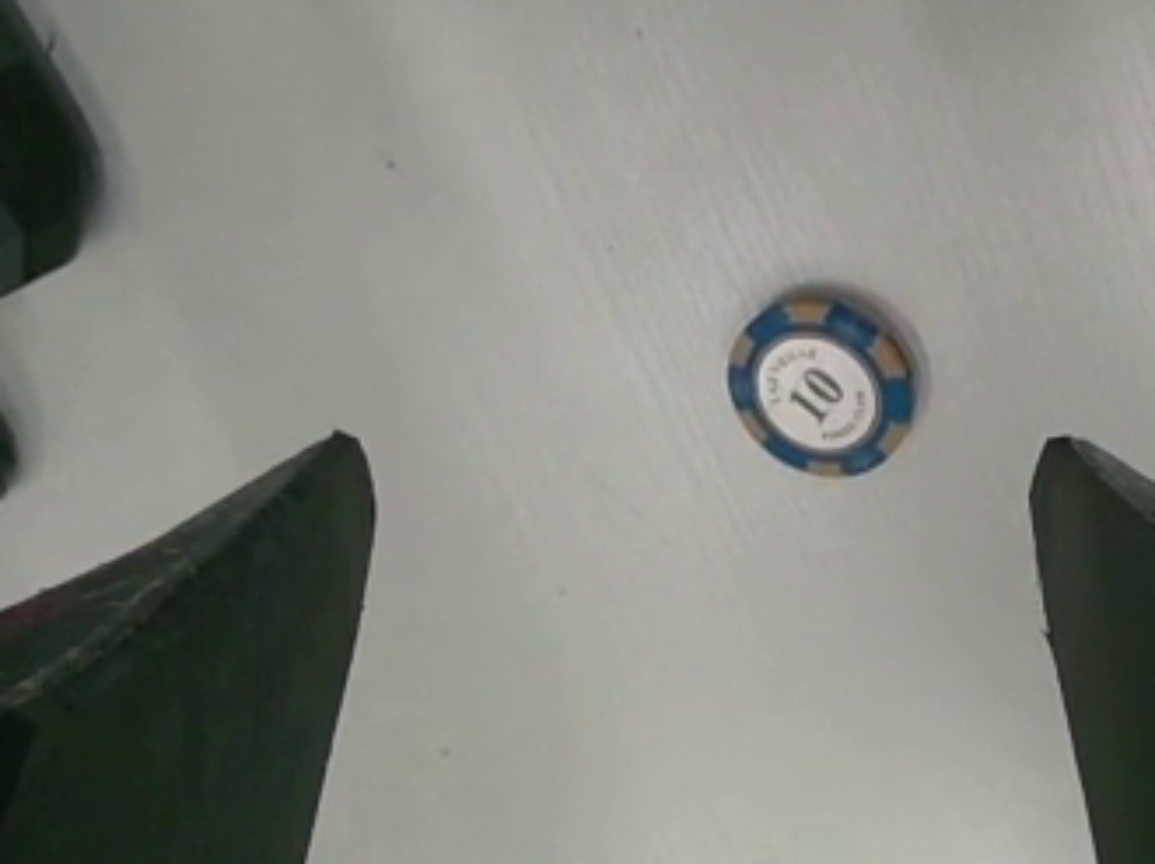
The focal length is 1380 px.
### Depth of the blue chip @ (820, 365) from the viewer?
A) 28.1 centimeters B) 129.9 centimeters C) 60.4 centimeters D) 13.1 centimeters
A) 28.1 centimeters

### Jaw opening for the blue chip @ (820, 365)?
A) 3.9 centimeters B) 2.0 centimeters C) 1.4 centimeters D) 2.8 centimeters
A) 3.9 centimeters

